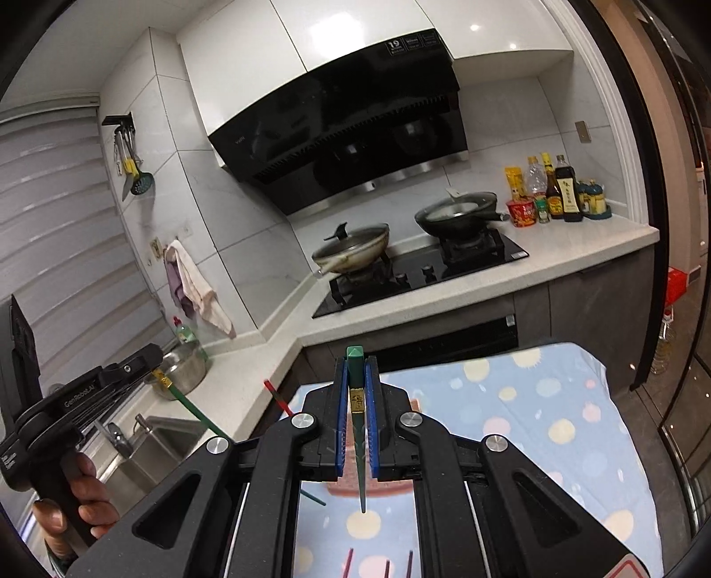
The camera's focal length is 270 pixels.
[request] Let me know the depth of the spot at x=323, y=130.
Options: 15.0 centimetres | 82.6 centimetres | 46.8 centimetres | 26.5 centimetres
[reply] 82.6 centimetres
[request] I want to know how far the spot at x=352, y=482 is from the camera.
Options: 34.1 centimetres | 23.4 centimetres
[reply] 34.1 centimetres
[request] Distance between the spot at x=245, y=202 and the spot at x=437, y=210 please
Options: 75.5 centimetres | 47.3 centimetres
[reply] 75.5 centimetres
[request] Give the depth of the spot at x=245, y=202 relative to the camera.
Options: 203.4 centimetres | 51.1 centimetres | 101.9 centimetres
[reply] 101.9 centimetres
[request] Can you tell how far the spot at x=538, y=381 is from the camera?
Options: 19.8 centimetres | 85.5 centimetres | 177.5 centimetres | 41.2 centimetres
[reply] 41.2 centimetres
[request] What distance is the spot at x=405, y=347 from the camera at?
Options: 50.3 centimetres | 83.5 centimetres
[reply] 83.5 centimetres
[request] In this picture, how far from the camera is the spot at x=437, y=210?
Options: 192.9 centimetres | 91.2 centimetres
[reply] 91.2 centimetres
